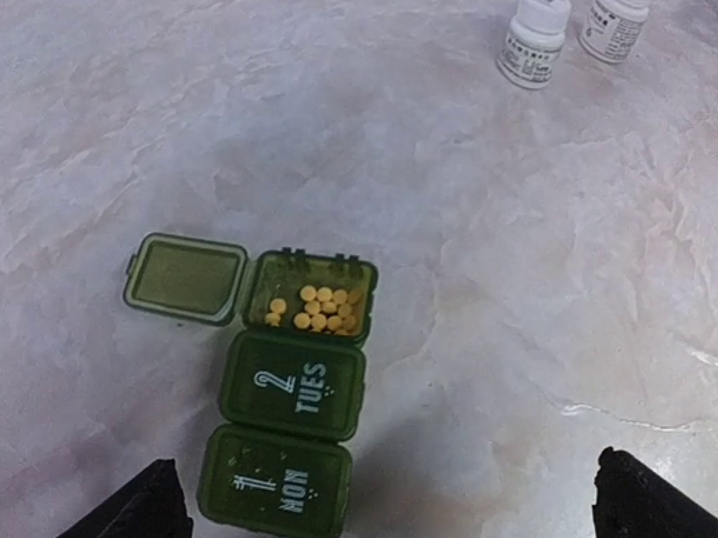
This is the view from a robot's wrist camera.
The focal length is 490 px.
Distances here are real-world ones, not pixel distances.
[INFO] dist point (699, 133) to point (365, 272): 9.0 inches.
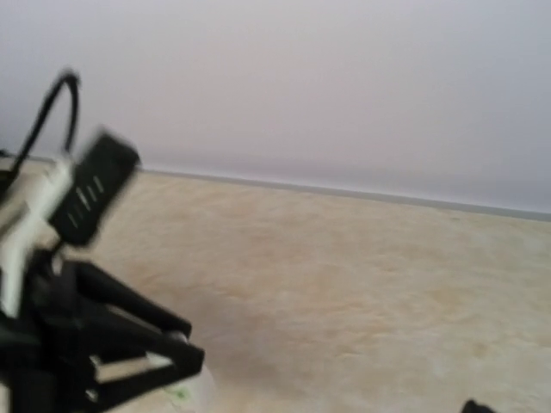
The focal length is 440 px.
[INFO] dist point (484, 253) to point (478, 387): 7.7 inches.
